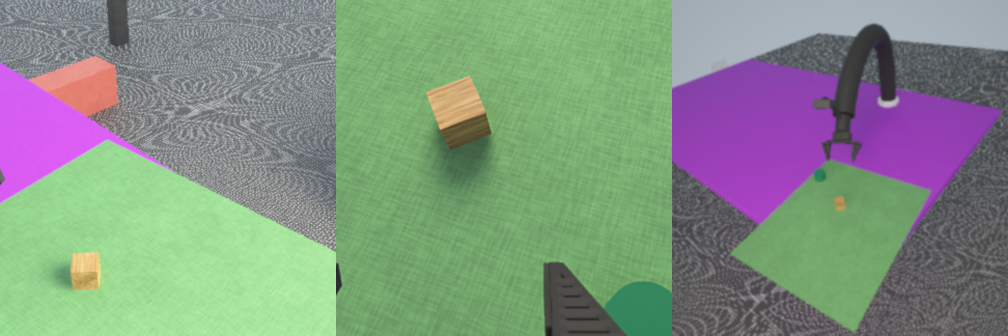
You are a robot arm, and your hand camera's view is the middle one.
**How much approach distance remains between the fingertips and the block at [459, 112]?
(A) 2.6 cm
(B) 10.7 cm
(C) 4.2 cm
(D) 6.7 cm**
(B)

**Up or down relative to the camera picture to get the arm pointing at the cap at [648, 313]?
(A) up
(B) down**
(B)

**Please estimate how far the cap at [648, 313] lies ahead of the gripper tips along its pointing axis.**
3.0 cm.

**Does the cap at [648, 313] appear on the left or right relative to the tool tip?
(A) right
(B) left**
(A)

**In the gripper's frame of reference, is the block at [459, 112] up or down from the jaws' axis, and how much?**
2.0 cm up.

